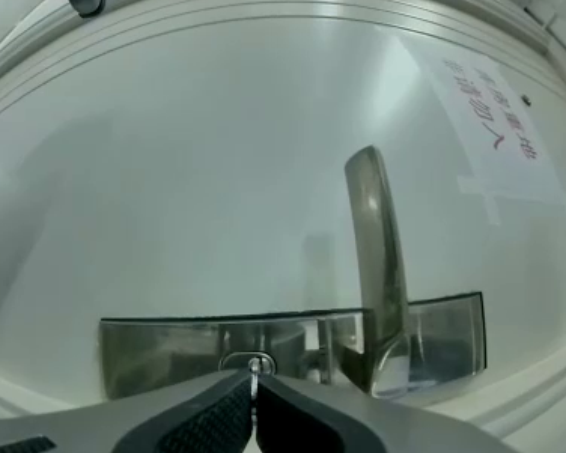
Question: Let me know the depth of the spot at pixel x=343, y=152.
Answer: 21.3 cm

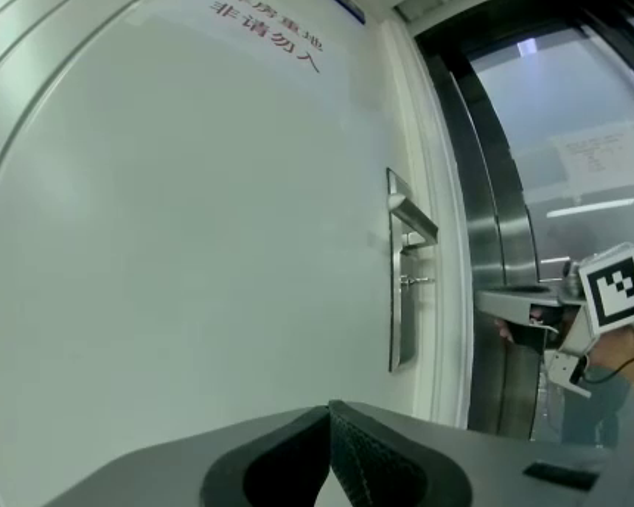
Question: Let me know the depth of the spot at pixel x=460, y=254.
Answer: 41.9 cm

